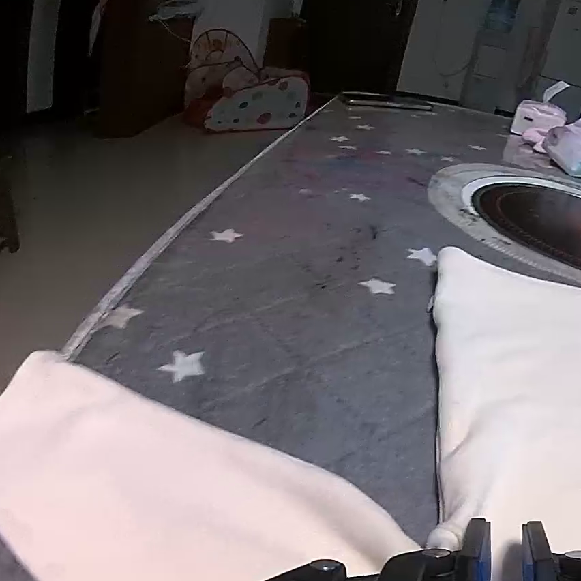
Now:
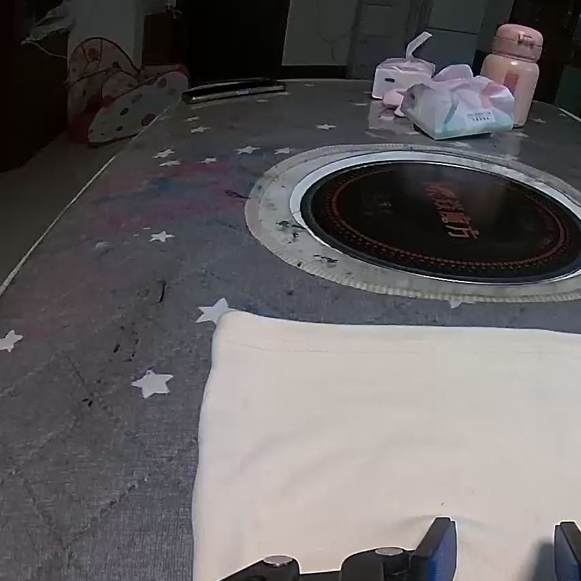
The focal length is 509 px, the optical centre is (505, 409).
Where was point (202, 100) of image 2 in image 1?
[357, 104]
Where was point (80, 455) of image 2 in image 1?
[317, 316]
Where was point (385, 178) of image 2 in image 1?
[534, 197]
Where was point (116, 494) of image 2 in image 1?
[354, 344]
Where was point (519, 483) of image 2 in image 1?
out of view
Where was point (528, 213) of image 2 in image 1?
out of view
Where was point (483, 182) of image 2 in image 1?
out of view
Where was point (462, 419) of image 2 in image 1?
out of view
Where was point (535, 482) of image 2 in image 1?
out of view
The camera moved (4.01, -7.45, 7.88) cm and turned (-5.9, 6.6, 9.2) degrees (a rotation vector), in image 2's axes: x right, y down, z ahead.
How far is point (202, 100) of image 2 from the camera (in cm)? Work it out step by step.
Match in image 1: (357, 104)
Lens distortion: too large to triangulate
Depth: about 55.3 cm
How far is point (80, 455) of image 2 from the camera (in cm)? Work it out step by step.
Match in image 1: (317, 316)
Lens distortion: too large to triangulate
Depth: about 15.5 cm
